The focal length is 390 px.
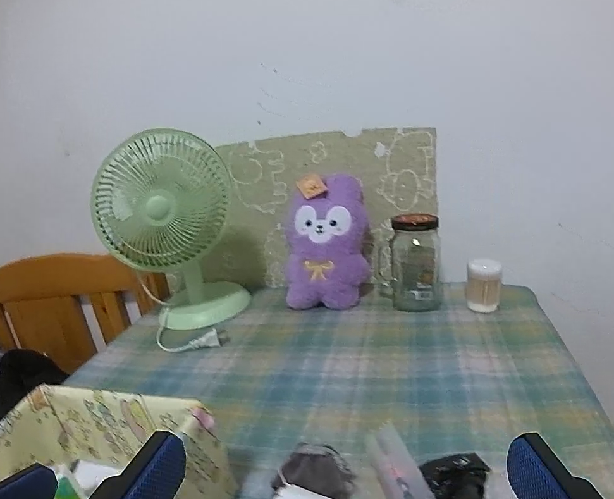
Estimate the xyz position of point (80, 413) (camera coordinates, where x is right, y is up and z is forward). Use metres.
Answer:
(-0.209, -0.135, 0.286)

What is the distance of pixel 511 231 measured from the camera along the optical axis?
62.1 centimetres

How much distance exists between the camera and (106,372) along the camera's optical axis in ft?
1.668

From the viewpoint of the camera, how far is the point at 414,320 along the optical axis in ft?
1.805

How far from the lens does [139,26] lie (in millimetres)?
672

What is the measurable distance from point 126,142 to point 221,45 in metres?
0.285

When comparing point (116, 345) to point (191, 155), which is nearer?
point (191, 155)

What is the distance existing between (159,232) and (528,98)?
0.628m

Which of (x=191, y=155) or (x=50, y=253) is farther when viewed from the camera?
(x=50, y=253)

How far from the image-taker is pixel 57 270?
0.856 meters

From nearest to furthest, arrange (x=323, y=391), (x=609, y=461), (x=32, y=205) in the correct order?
(x=609, y=461), (x=323, y=391), (x=32, y=205)

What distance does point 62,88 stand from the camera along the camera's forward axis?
74.7 cm

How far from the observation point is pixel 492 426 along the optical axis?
1.017 feet

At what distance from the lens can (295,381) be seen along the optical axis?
1.434 ft

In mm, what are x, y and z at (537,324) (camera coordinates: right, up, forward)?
(331, -97, 484)

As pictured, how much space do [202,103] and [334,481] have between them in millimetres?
671

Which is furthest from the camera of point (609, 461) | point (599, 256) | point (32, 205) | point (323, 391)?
point (32, 205)

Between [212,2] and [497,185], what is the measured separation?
630 mm

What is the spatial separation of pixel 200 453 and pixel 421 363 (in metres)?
0.297

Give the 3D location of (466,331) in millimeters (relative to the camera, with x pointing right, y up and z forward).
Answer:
(219, -108, 496)

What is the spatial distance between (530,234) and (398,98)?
0.330 metres

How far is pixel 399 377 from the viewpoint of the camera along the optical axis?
41.6cm

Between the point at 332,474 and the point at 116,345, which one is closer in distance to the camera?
the point at 332,474
